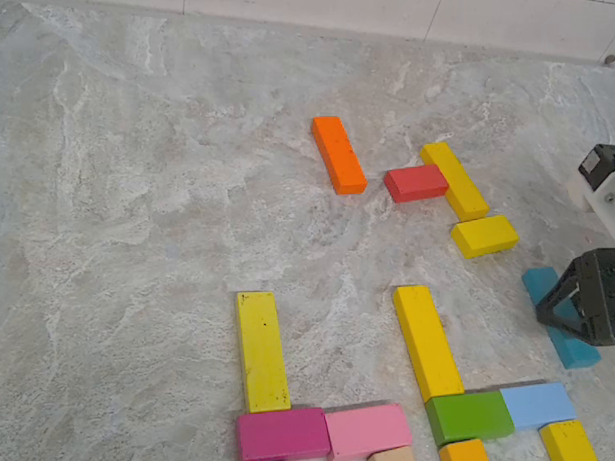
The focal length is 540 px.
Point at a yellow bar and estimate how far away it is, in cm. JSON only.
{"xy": [434, 365], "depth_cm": 41.5}
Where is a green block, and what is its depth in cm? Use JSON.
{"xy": [467, 415], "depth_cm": 39.8}
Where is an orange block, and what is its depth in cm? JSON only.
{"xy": [331, 137], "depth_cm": 53.8}
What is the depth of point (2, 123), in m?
0.458
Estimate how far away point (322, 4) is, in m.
0.664
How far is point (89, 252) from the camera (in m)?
0.408
